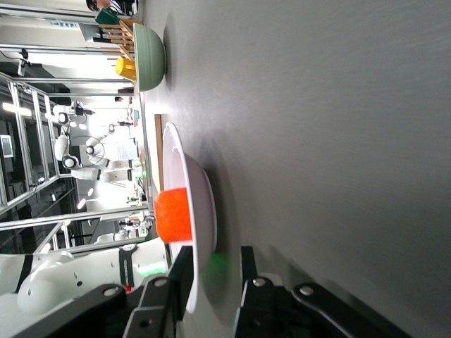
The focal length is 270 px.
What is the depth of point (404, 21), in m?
0.080
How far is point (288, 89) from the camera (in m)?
0.139
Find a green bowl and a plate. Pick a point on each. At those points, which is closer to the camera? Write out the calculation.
Green bowl: at (149, 48), depth: about 51.0 cm
Plate: at (187, 177), depth: about 23.5 cm
Comparison: 23.5 < 51.0
Closer to the camera: plate
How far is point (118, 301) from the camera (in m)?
0.109
